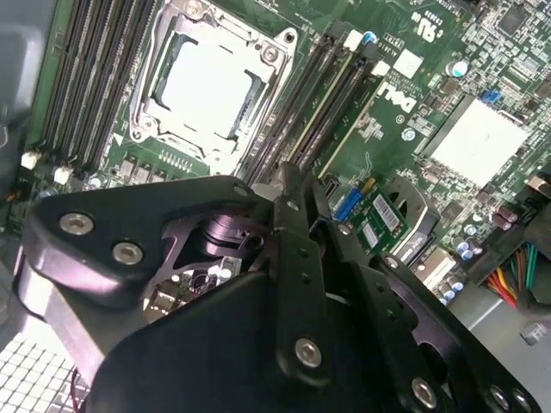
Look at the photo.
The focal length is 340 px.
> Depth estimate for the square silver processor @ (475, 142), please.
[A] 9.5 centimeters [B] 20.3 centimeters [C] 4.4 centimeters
[B] 20.3 centimeters
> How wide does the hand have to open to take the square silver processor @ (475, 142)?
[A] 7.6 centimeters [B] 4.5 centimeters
[B] 4.5 centimeters
